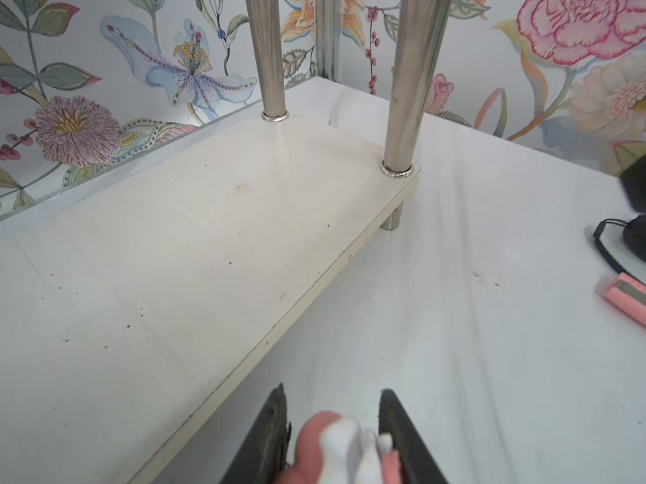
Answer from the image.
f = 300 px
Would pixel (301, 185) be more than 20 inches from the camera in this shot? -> no
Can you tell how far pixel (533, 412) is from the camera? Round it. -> 8 inches
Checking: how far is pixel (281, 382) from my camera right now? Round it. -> 9 inches
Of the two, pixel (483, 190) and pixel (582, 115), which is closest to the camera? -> pixel (483, 190)
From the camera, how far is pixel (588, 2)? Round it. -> 14 inches
